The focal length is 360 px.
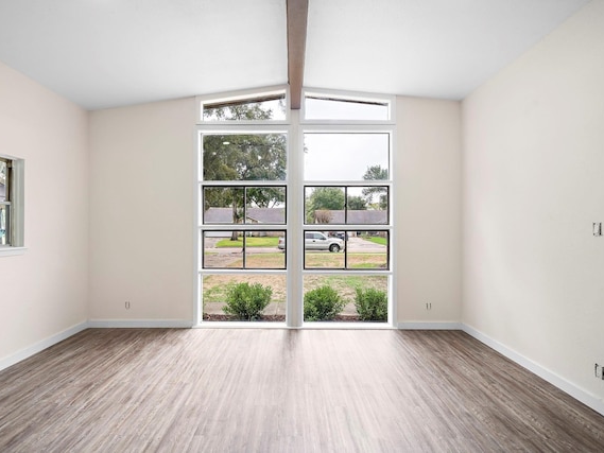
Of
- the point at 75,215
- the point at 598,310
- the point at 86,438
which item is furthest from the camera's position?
the point at 75,215

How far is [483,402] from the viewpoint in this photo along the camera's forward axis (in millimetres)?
2878

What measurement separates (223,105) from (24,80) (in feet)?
7.30

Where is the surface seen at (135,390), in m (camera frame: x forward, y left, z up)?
(3.02, 1.40, -1.38)

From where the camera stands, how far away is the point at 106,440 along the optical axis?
2312mm

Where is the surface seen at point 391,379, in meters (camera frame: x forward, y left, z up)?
(3.31, -0.81, -1.39)

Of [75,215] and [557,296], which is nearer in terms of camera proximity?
[557,296]

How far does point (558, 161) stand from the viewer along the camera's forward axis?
3.19m

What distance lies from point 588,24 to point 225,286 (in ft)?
15.2

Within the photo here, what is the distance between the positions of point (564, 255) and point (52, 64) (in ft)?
16.6

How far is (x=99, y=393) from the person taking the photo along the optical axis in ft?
9.78

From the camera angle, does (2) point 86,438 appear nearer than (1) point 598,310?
Yes

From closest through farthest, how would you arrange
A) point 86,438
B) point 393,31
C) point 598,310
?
1. point 86,438
2. point 598,310
3. point 393,31

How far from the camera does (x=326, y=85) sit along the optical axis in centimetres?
486

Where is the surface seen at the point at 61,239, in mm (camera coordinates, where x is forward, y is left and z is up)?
(4284, 2884, -152)

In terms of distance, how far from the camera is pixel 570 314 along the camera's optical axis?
121 inches

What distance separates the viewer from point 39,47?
322cm

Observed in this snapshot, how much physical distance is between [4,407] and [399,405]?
3.01 m

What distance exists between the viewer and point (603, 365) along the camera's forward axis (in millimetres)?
2746

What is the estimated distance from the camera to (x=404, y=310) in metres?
4.92

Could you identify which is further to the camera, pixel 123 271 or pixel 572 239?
pixel 123 271

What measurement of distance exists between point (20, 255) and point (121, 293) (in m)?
1.39

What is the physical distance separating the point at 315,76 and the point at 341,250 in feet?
7.57
